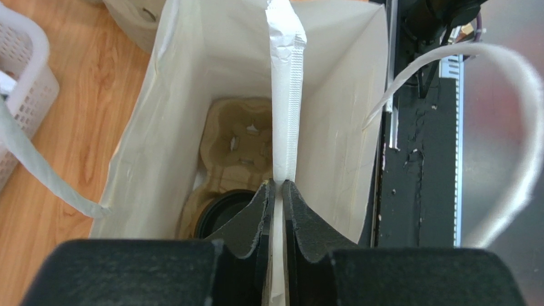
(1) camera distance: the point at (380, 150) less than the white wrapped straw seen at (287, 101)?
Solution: no
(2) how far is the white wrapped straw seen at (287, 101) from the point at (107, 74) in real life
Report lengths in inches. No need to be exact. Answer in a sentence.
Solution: The straight-line distance between the point at (107, 74) and the white wrapped straw seen at (287, 101) is 15 in.
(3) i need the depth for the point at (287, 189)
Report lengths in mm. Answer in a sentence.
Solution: The point at (287, 189) sits 127 mm from the camera.
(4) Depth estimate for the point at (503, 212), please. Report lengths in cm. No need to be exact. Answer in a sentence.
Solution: The z-distance from the camera to the point at (503, 212) is 44 cm.
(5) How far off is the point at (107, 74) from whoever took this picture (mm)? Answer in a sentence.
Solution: The point at (107, 74) appears at a camera distance of 404 mm.
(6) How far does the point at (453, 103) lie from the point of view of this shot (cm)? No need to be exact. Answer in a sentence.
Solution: The depth of the point at (453, 103) is 45 cm.
